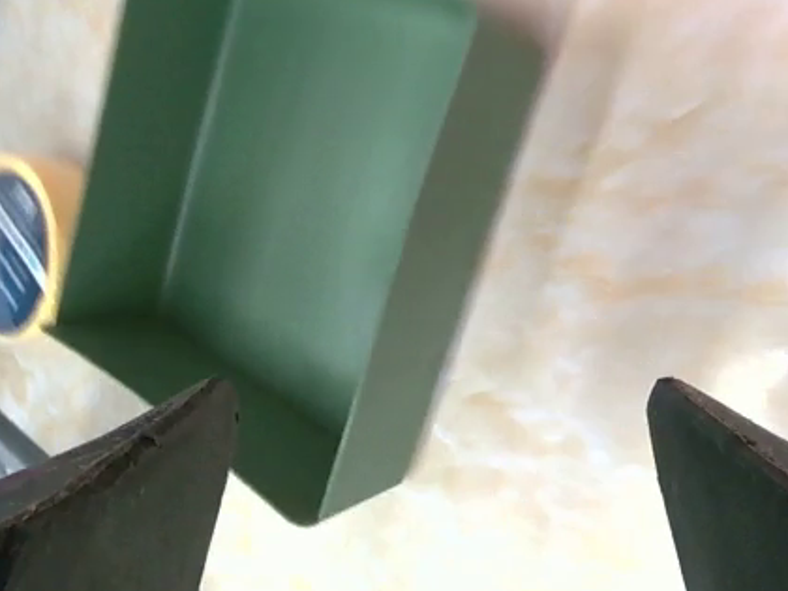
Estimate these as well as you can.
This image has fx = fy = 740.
1. Suppose a fan blew on the round yellow-rimmed disc from the side that faces the centre of the picture. Which way would it get pushed, right or left?
left
2. Which way does the round yellow-rimmed disc travel if it's shoved outward, away from the photo's middle, left or right?
left
